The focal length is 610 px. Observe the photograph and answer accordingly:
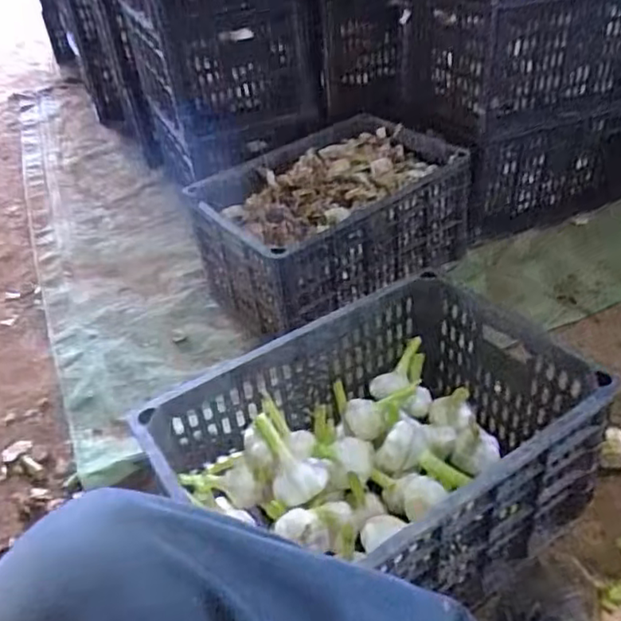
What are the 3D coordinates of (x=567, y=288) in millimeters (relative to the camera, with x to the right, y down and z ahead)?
(481, -41, 1135)

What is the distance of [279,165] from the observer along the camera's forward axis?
118.0 cm

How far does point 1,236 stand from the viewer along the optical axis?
1524 millimetres

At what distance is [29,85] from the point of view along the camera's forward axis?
7.767 feet

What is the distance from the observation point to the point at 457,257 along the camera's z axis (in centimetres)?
121.2

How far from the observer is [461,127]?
121.4 cm

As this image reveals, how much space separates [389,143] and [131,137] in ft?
2.85

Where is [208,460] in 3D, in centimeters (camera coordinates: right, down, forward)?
(-12.7, 18.7, 76.5)

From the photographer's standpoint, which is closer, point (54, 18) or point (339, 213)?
point (339, 213)

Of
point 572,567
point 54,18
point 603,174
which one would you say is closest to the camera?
point 572,567

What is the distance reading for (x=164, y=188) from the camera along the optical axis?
62.03 inches

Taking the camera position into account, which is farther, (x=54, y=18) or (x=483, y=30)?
(x=54, y=18)

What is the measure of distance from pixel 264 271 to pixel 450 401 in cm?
35.5

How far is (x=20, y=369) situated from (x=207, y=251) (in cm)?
40.3

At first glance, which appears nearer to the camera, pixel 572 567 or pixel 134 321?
pixel 572 567

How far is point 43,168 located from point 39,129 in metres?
0.31

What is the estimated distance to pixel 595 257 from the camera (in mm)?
1178

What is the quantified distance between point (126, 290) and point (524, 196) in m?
0.85

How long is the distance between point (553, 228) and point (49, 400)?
3.526ft

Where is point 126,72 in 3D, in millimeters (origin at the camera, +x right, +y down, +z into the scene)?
(-486, -629, 1599)

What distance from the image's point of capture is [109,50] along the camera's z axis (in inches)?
67.34

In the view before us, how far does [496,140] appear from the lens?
1164mm

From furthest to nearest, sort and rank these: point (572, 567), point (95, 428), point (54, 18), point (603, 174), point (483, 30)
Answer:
point (54, 18)
point (603, 174)
point (483, 30)
point (95, 428)
point (572, 567)
